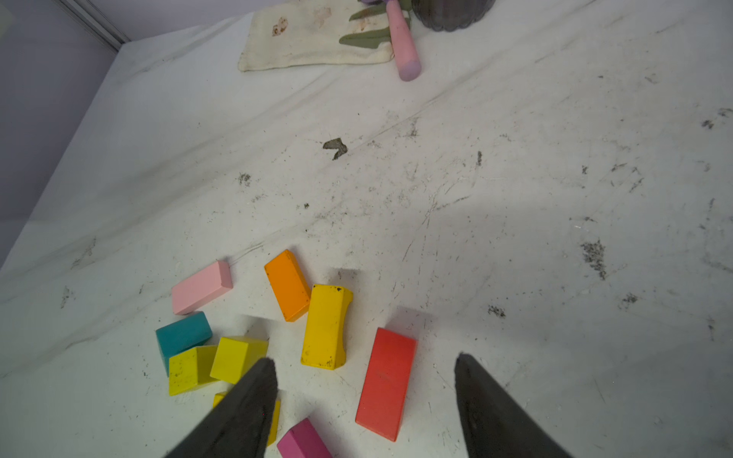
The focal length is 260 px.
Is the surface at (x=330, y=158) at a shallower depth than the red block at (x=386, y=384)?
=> no
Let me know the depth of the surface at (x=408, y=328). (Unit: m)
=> 0.216 meters
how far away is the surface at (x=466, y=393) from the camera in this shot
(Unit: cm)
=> 8.4 centimeters
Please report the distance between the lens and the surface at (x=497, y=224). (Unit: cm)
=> 22.4 centimeters
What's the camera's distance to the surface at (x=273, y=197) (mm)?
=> 298 millimeters
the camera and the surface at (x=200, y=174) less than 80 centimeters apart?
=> yes
